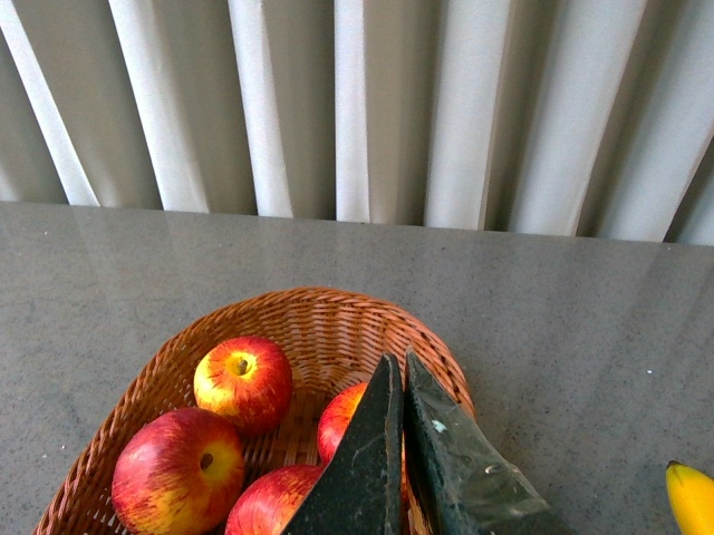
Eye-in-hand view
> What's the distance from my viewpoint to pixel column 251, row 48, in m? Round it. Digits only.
0.51
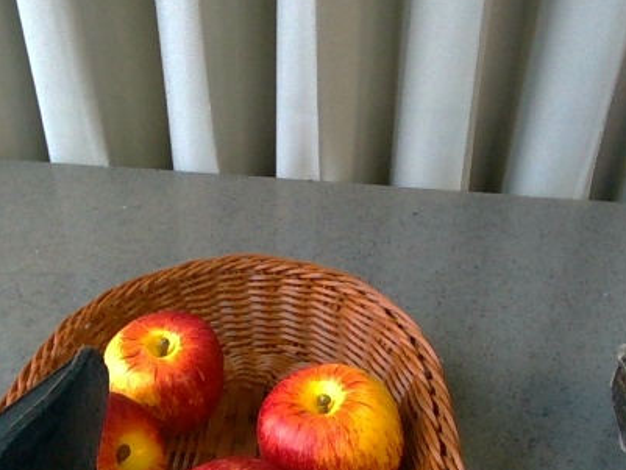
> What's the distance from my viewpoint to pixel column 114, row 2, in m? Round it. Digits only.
0.63
